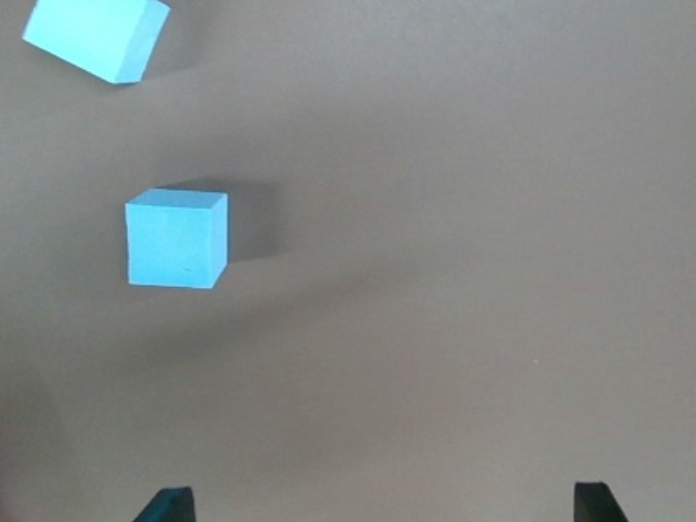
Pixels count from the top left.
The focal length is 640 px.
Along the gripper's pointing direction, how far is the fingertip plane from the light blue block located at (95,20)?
About 27.3cm.
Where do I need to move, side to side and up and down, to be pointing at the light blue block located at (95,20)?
20.2cm left and 18.6cm up.
